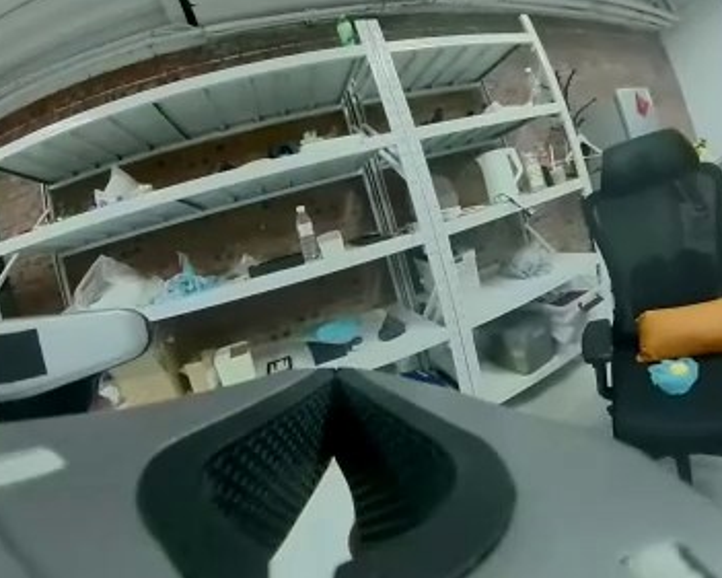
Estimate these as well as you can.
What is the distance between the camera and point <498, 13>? 1780mm or so.
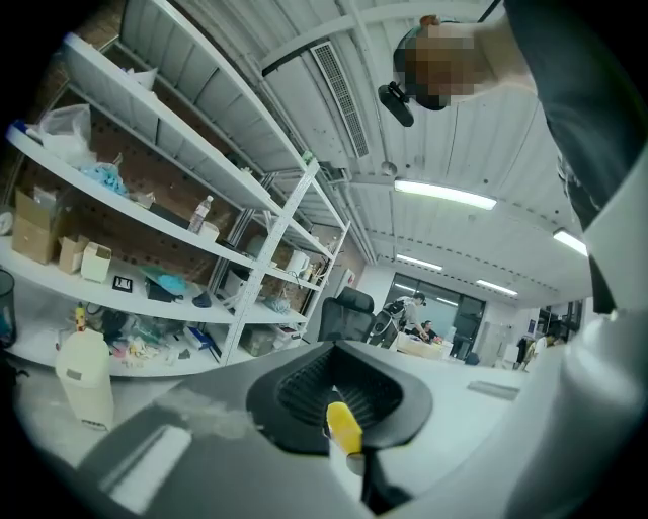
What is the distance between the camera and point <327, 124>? 1243mm or so.
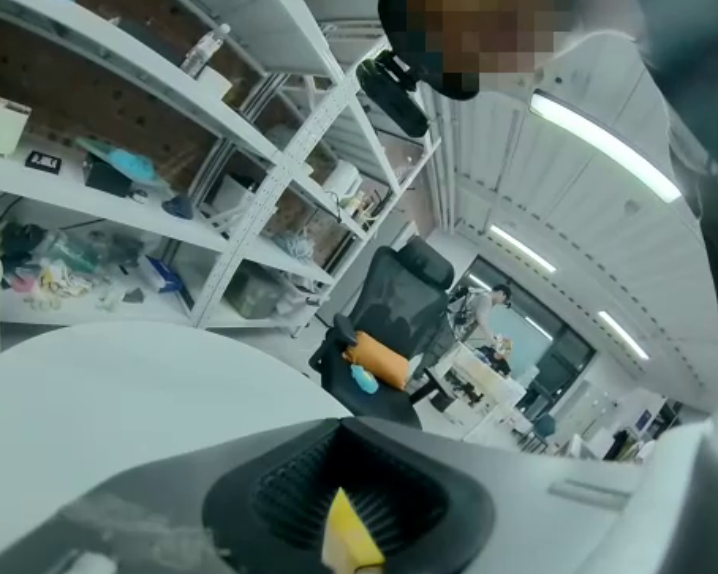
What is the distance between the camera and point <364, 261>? 2505mm or so.
